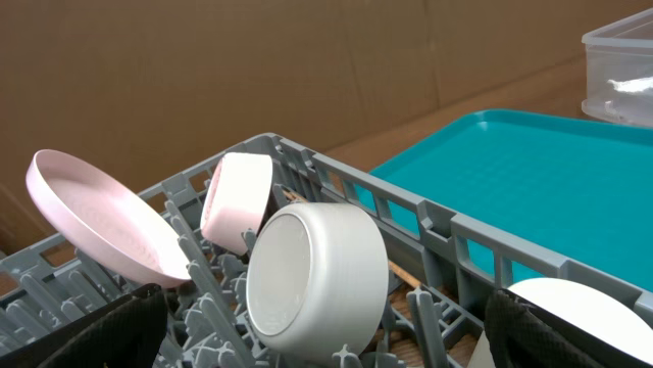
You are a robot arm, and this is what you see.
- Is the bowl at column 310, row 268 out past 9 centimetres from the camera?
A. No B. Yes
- B. Yes
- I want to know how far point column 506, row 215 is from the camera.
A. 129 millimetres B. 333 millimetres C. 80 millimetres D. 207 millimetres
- B. 333 millimetres
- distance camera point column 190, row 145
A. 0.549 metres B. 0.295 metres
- A. 0.549 metres
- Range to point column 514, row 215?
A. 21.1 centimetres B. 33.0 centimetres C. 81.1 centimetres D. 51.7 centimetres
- B. 33.0 centimetres
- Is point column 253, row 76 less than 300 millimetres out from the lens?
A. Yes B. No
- B. No
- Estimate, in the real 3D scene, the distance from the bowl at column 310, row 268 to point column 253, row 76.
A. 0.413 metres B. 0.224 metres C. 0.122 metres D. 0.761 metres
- A. 0.413 metres
